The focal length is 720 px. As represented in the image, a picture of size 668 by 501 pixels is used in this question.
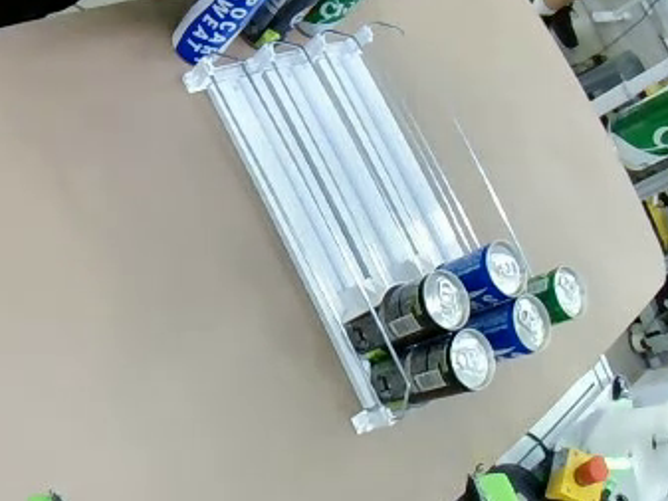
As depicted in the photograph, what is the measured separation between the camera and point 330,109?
759 millimetres

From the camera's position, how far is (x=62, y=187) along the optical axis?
56.7 centimetres

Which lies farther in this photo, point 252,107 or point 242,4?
point 252,107

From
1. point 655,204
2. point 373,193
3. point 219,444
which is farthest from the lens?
point 655,204

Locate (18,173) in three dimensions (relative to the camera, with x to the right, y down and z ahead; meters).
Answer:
(-0.256, -0.067, 0.549)

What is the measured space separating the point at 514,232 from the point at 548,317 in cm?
26.1

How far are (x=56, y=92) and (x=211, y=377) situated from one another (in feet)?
0.94

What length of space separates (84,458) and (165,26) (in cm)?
42.2

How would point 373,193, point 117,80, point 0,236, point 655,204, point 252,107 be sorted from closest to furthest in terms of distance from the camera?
point 0,236 → point 117,80 → point 252,107 → point 373,193 → point 655,204

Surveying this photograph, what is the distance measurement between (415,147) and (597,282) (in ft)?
1.14

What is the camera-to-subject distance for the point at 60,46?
1.994ft

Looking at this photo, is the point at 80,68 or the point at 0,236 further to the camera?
the point at 80,68

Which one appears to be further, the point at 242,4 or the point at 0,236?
the point at 242,4

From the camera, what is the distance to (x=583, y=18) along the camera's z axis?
3.19 metres

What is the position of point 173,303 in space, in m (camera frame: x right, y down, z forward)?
(-0.134, 0.045, 0.592)

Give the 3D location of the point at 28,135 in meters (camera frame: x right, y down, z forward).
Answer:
(-0.254, -0.101, 0.564)

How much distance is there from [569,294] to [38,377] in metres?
0.49

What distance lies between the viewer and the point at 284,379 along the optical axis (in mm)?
632

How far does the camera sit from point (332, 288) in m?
0.68

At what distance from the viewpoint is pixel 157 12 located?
26.81 inches

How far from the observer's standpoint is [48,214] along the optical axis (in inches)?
21.72

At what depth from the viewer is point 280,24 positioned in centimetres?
70.6

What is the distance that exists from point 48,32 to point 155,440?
1.244ft
